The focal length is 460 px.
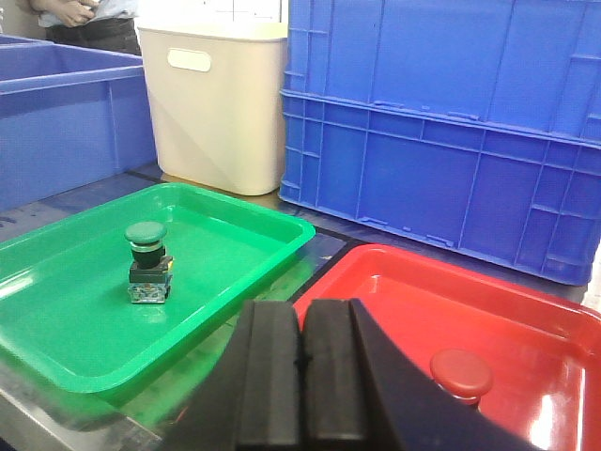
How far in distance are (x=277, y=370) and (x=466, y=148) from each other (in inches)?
19.38

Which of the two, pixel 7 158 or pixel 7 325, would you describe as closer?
pixel 7 325

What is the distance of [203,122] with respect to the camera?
0.684 m

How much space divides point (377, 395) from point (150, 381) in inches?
13.22

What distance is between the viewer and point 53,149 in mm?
662

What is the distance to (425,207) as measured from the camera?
0.578 meters

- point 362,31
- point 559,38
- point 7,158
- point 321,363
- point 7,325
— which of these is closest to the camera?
point 321,363

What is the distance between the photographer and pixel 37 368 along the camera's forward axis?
0.339 m

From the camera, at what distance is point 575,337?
0.423 m

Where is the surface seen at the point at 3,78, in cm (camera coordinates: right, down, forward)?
(-56.1, -25.4, 87.8)

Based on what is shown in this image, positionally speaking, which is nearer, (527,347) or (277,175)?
(527,347)

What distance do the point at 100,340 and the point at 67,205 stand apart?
0.318m

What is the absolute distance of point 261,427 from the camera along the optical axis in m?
0.070

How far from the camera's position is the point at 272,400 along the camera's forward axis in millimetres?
76

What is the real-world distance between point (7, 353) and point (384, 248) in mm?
365

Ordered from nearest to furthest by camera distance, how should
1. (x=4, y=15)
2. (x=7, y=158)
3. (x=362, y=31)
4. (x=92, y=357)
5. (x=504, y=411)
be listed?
(x=504, y=411), (x=92, y=357), (x=362, y=31), (x=7, y=158), (x=4, y=15)

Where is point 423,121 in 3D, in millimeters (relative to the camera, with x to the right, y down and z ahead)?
(144, -106, 541)

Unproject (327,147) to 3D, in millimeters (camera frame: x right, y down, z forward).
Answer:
(36, -87, 624)

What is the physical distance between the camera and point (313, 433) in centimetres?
7.2

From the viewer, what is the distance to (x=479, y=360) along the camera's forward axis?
30.0cm

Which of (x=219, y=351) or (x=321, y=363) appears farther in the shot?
(x=219, y=351)

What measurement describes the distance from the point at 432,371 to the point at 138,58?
0.740m

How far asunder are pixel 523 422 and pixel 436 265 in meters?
0.175
